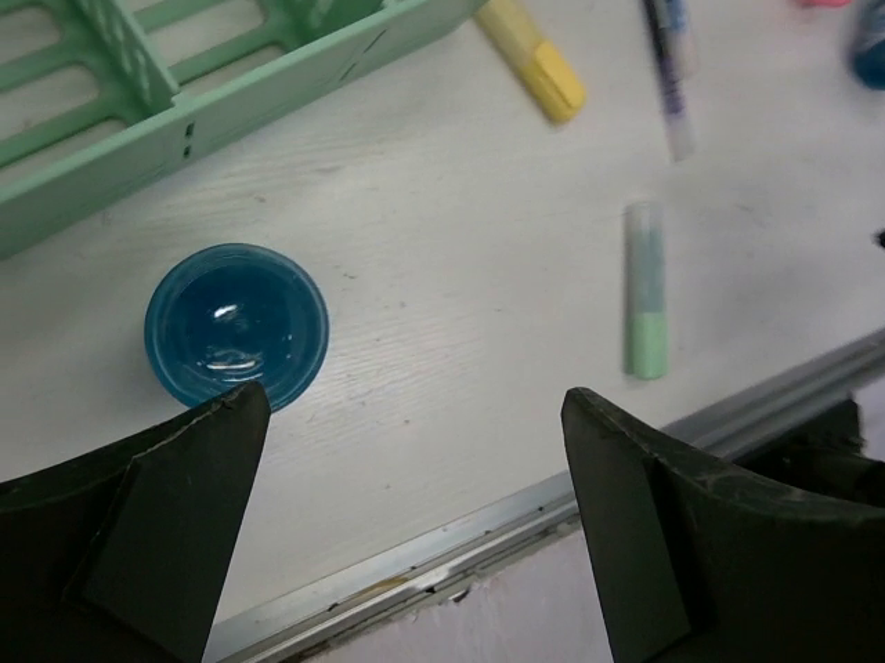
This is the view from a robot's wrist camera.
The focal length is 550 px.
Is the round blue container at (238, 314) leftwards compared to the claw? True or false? True
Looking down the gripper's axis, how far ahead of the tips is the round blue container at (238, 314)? 4.8 centimetres
